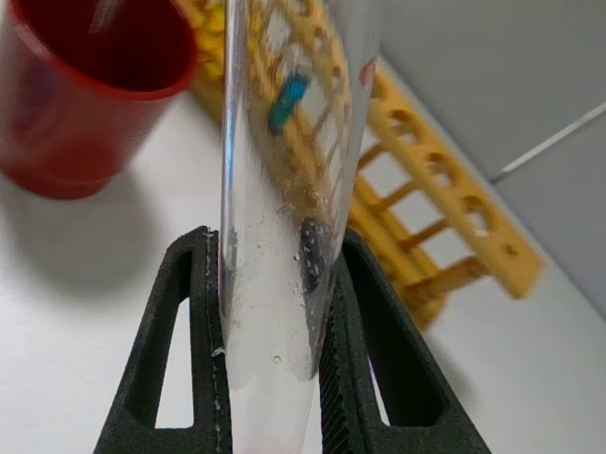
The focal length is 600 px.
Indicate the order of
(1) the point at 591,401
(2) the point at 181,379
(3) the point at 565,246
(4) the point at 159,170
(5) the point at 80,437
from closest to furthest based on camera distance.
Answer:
(5) the point at 80,437 → (2) the point at 181,379 → (4) the point at 159,170 → (1) the point at 591,401 → (3) the point at 565,246

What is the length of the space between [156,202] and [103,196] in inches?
1.19

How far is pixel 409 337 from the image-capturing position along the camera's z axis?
0.107 metres

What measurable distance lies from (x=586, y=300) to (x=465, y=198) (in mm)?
272

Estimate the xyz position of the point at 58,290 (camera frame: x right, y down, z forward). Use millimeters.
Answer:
(-111, 29, 259)

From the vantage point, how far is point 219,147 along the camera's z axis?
0.366 m

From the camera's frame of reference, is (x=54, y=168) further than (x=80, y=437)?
Yes

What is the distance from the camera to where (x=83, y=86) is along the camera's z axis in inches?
8.36

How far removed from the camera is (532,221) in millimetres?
539

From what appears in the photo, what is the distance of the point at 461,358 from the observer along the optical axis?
1.331ft

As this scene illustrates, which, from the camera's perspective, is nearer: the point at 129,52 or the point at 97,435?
the point at 97,435

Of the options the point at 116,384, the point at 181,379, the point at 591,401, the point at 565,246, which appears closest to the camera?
the point at 116,384

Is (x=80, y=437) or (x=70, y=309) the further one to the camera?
(x=70, y=309)

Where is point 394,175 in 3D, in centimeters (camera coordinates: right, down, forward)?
(6.6, -3.8, 46.2)

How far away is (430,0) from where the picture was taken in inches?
19.87

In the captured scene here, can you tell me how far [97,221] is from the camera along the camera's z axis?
29.0cm

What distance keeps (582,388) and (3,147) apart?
43.5 centimetres

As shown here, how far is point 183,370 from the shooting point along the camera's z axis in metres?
0.277

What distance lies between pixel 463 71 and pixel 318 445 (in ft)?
1.111

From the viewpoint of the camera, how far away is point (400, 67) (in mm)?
540

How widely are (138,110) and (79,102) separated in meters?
0.023

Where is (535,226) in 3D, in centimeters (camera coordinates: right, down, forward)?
(19.3, 0.1, 53.9)

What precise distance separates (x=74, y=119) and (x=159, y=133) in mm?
115
